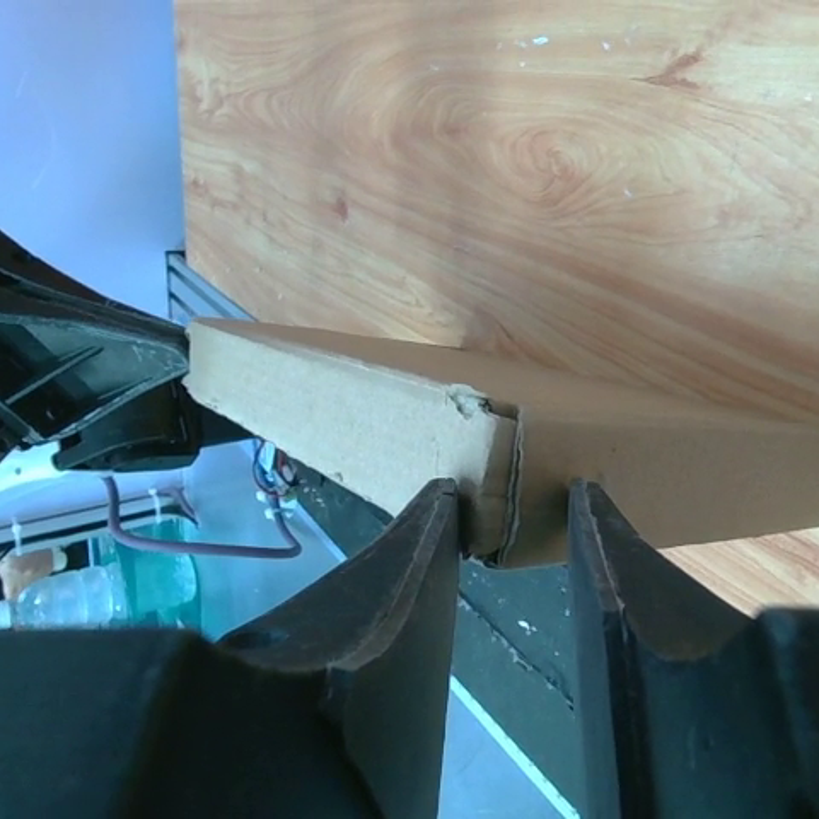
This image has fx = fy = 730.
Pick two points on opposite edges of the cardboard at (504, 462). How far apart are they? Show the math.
Physical size ~ 21.9 cm
Endpoints: (194, 399), (815, 526)
Apparent size = sqrt((815 - 194)**2 + (526 - 399)**2) = 634 px
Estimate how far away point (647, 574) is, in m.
0.091
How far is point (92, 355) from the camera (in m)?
0.286
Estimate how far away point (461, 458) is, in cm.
14.6
